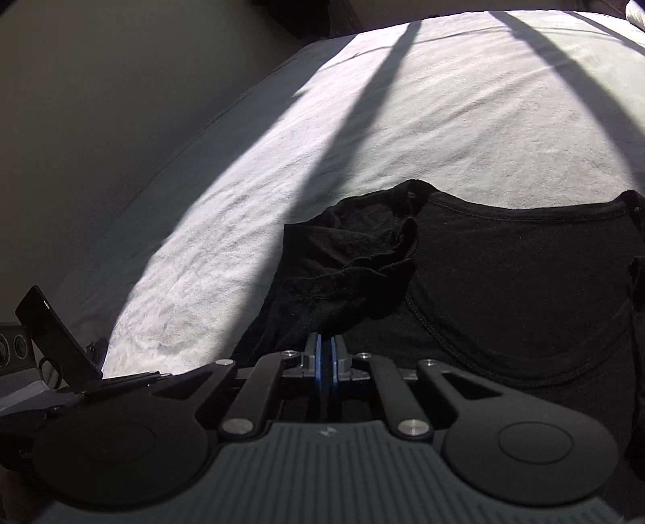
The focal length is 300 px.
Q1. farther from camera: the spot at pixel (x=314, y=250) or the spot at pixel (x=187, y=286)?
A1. spot at pixel (x=187, y=286)

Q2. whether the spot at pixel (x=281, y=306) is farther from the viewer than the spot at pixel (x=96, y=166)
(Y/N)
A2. N

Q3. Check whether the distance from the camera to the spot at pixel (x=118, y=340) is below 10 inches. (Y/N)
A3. N

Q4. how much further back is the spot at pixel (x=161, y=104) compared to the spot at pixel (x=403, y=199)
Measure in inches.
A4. 40.0

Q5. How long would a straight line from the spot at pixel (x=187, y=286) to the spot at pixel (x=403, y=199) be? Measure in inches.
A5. 9.8

